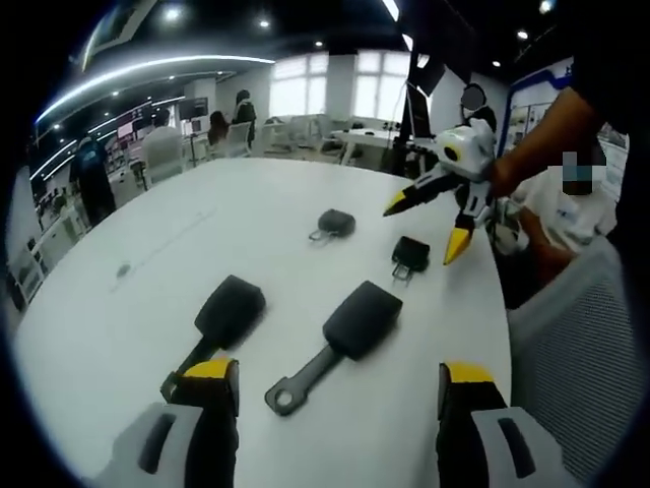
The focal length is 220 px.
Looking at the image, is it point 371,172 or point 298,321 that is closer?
point 298,321

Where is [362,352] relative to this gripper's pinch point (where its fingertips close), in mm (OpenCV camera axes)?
(21, 19, 62)

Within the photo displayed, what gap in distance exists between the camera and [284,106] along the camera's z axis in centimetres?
366.9

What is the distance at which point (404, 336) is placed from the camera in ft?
0.696

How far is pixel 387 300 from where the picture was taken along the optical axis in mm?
213

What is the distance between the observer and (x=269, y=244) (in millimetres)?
333

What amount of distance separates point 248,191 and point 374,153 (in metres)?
2.283

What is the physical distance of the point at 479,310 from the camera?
234mm

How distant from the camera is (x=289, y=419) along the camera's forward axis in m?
0.144

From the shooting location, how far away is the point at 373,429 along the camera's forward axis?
0.139m

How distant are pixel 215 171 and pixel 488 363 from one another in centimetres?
98.9

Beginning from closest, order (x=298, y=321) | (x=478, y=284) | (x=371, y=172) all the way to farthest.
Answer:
(x=298, y=321) → (x=478, y=284) → (x=371, y=172)

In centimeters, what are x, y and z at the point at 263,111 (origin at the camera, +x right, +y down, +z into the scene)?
(-160.9, -350.2, 384.8)

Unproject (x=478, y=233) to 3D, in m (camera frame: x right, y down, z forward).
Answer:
(0.315, -0.067, 0.389)

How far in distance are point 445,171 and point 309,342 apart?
300 millimetres

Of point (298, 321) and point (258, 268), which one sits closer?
point (298, 321)

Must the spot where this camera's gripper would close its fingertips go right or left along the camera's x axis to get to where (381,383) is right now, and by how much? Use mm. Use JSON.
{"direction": "right", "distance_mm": 40}

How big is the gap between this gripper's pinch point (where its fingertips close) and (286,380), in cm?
8.5

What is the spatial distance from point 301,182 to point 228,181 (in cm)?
25.9

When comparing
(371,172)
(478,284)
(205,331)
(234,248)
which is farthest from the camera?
(371,172)

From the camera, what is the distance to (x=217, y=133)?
2.342m

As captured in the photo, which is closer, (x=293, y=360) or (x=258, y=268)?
(x=293, y=360)

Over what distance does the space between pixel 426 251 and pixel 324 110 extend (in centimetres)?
445.4

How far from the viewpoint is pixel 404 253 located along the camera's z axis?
28.5cm

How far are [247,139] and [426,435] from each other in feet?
11.437

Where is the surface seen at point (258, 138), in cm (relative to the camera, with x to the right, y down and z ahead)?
(-144.5, -240.6, 345.9)

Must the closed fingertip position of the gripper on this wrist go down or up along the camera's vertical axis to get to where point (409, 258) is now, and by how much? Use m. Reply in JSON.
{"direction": "up", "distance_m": 0.066}
